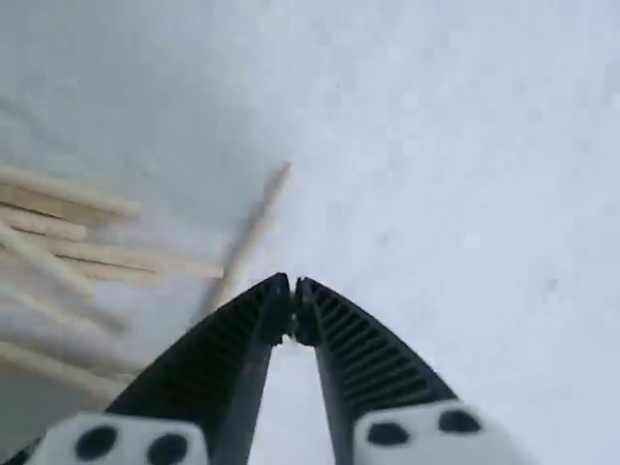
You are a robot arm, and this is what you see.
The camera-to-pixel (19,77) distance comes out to 12.0 centimetres.
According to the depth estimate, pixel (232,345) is 10.1 centimetres from the camera.
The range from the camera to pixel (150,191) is 13.1 centimetres.
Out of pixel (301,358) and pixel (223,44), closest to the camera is pixel (223,44).
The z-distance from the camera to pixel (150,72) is 12.0 centimetres.
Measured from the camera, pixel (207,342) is 10.1 centimetres away.
